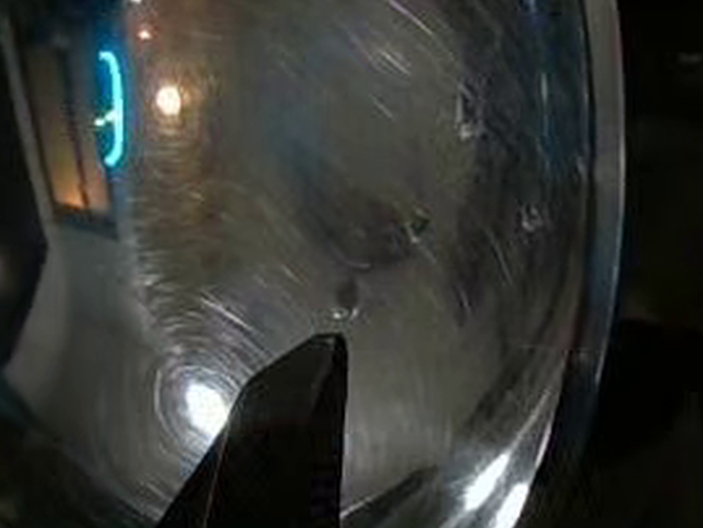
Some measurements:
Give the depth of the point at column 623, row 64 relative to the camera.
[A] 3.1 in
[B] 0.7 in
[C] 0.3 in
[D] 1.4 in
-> A
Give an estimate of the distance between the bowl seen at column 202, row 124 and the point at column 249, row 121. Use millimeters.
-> 13 mm
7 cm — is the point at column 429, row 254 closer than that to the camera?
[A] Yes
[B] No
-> B
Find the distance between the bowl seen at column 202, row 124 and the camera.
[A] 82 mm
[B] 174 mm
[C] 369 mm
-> B
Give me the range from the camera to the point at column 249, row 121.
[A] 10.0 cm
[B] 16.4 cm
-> B
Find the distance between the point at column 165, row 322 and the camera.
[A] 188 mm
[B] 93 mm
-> A
